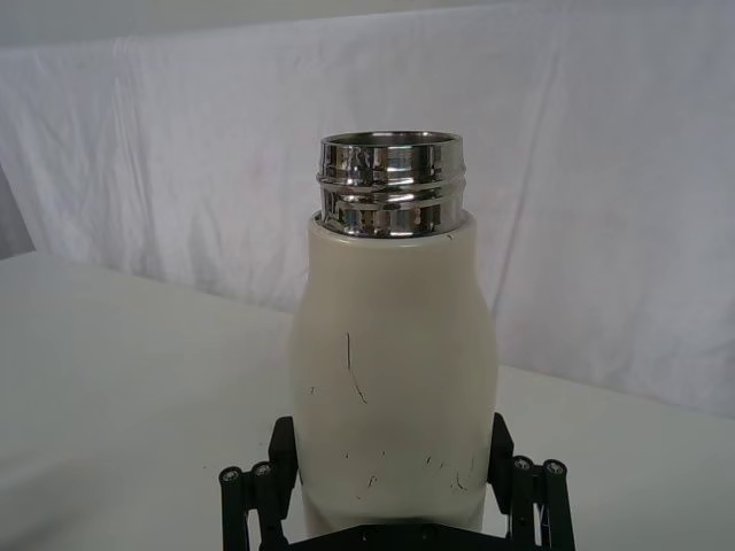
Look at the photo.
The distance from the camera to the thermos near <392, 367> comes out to 124 mm.
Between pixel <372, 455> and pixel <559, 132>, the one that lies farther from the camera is pixel <559, 132>.
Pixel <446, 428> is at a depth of 135 mm.
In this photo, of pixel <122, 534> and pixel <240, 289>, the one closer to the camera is pixel <122, 534>.
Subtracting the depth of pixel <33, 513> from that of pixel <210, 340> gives 191 mm.
